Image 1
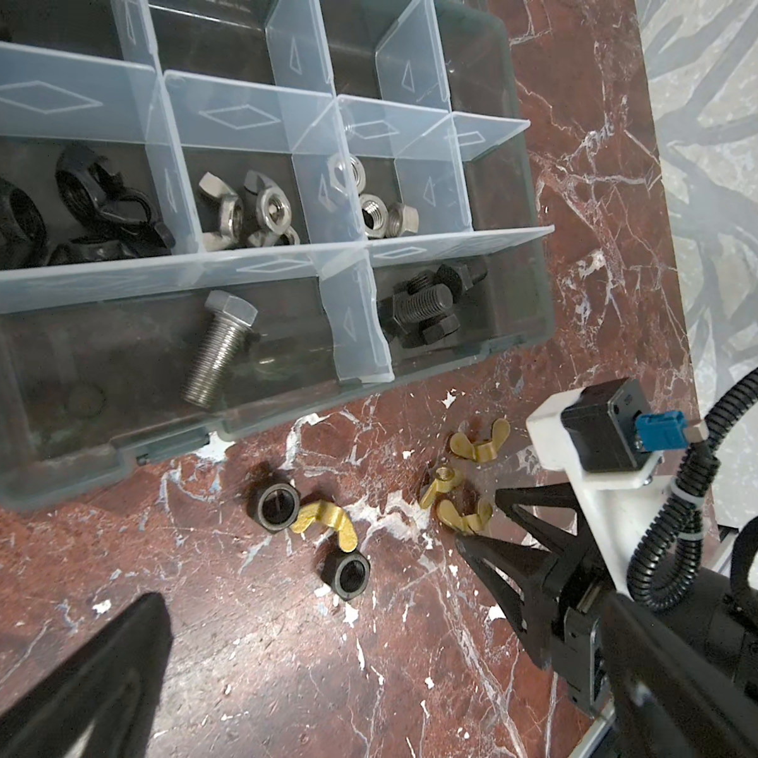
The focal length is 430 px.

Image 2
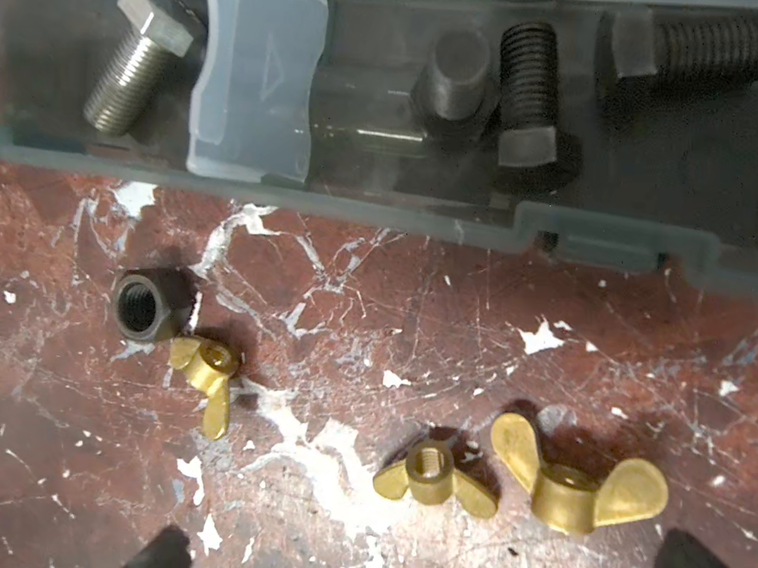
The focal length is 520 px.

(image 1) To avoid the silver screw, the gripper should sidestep right.
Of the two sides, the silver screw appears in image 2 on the left.
